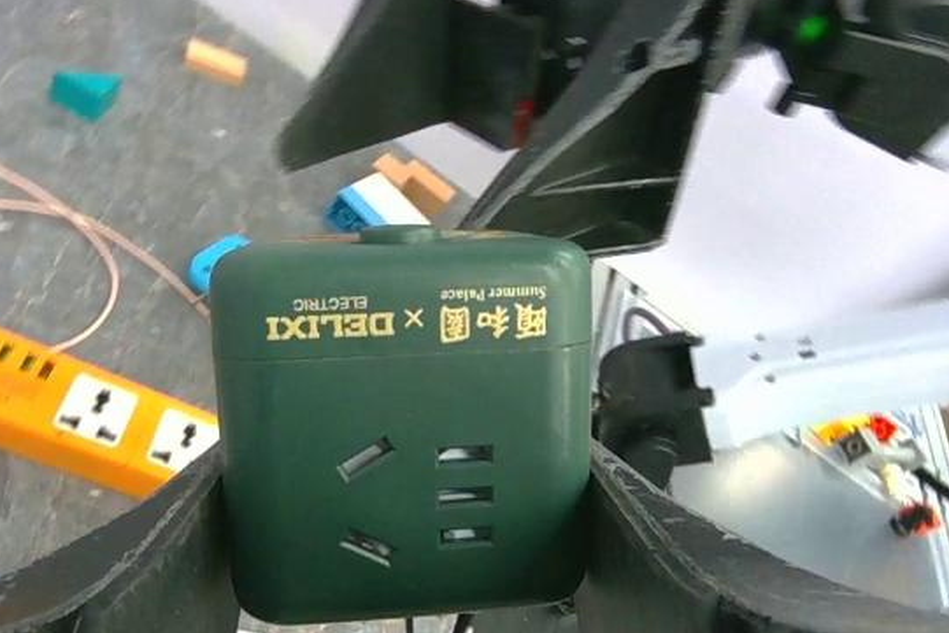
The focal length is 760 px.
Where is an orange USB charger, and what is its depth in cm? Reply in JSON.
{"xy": [32, 402], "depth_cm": 38.6}
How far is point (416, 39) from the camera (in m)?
0.282
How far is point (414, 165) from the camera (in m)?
0.691
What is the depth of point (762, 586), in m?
0.076
